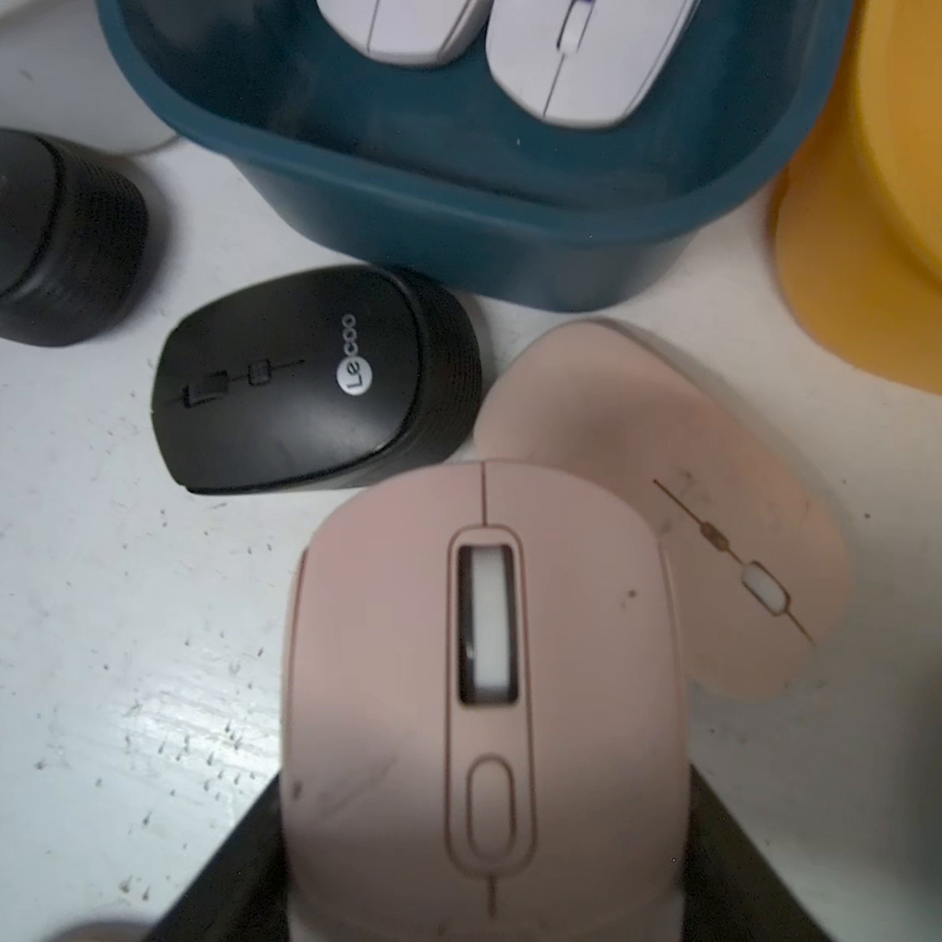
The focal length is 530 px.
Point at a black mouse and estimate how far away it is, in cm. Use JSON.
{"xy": [316, 384], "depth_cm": 14.1}
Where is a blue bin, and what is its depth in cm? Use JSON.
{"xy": [359, 188], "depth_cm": 10.8}
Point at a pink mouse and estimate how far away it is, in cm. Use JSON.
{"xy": [484, 684], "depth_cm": 6.9}
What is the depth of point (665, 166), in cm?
17.0
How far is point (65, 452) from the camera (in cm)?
17.2
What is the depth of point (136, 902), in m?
0.152
